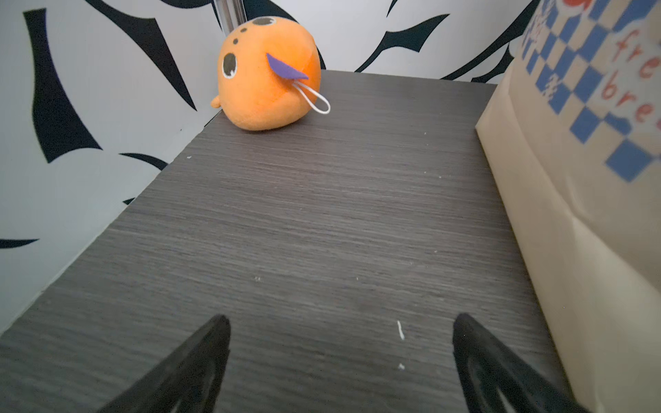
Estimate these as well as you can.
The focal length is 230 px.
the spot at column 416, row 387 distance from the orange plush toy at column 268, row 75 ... 24.6 cm
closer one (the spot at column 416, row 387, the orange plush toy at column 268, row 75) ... the spot at column 416, row 387
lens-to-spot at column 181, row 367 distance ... 6.9 cm
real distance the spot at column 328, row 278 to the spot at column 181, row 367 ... 10.4 cm
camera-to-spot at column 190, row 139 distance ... 35.9 cm
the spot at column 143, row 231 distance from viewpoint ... 19.2 cm
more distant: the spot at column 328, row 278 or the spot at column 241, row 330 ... the spot at column 328, row 278
